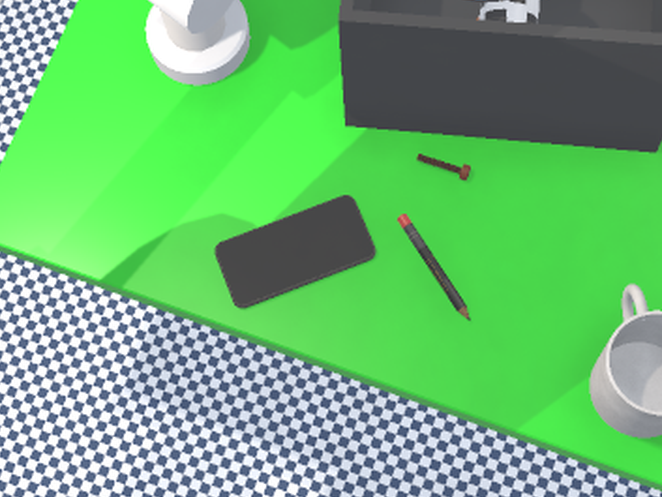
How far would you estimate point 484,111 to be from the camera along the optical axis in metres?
1.31

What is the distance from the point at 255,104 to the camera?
1.39 m

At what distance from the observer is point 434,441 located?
1.91 metres

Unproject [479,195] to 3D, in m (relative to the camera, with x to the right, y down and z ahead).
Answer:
(0.142, -0.051, 1.346)

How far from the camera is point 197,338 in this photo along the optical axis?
197.0cm

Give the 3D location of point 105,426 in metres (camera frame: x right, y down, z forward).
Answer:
(-0.317, 0.251, 1.934)

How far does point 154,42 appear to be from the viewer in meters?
1.37

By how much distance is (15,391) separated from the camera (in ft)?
6.41

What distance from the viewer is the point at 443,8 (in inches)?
55.47

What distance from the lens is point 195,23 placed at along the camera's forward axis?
1.27 m

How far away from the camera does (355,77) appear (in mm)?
1268
